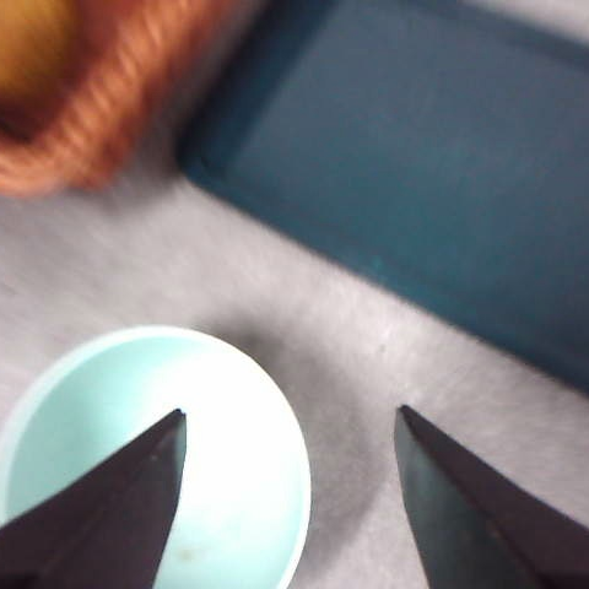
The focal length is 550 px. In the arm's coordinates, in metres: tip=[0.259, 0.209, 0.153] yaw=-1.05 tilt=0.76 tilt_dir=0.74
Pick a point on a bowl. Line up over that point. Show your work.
Bowl: at (243, 514)
Where the gripper would land: (349, 465)
Offset right in the image: about -0.047 m
Offset up in the image: about -0.020 m
Image right, in the arm's axes = (cos(yaw), sin(yaw)) = (cos(-1.05), sin(-1.05)) = (0.498, -0.867)
Image up, in the arm's axes = (-sin(yaw), cos(yaw)) = (0.867, 0.498)
Move = offset right * image right + offset up * image up = -0.047 * (0.498, -0.867) + (-0.020) * (0.867, 0.498) = (-0.041, 0.031) m
New position = tip + move = (0.259, 0.209) + (-0.041, 0.031) = (0.218, 0.240) m
Distance to move = sqrt((-0.041)^2 + 0.031^2) = 0.051 m
Already lined up (within 0.02 m)? 0.051 >= 0.02, so no
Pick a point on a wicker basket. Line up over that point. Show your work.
Wicker basket: at (141, 43)
Where the gripper would land: (349, 465)
Offset right in the image: about -0.079 m
Offset up in the image: about 0.174 m
Image right, in the arm's axes = (cos(yaw), sin(yaw)) = (cos(-1.05), sin(-1.05)) = (0.498, -0.867)
Image up, in the arm's axes = (-sin(yaw), cos(yaw)) = (0.867, 0.498)
Move = offset right * image right + offset up * image up = -0.079 * (0.498, -0.867) + 0.174 * (0.867, 0.498) = (0.112, 0.155) m
New position = tip + move = (0.259, 0.209) + (0.112, 0.155) = (0.371, 0.364) m
Distance to move = sqrt(0.112^2 + 0.155^2) = 0.191 m
Already lined up (within 0.02 m)? 0.191 >= 0.02, so no
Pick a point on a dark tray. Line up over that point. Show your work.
Dark tray: at (469, 156)
Where the gripper would land: (349, 465)
Offset right in the image: about 0.065 m
Offset up in the image: about 0.145 m
Image right, in the arm's axes = (cos(yaw), sin(yaw)) = (cos(-1.05), sin(-1.05)) = (0.498, -0.867)
Image up, in the arm's axes = (-sin(yaw), cos(yaw)) = (0.867, 0.498)
Move = offset right * image right + offset up * image up = 0.065 * (0.498, -0.867) + 0.145 * (0.867, 0.498) = (0.158, 0.016) m
New position = tip + move = (0.259, 0.209) + (0.158, 0.016) = (0.417, 0.225) m
Distance to move = sqrt(0.158^2 + 0.016^2) = 0.159 m
Already lined up (within 0.02 m)? 0.159 >= 0.02, so no
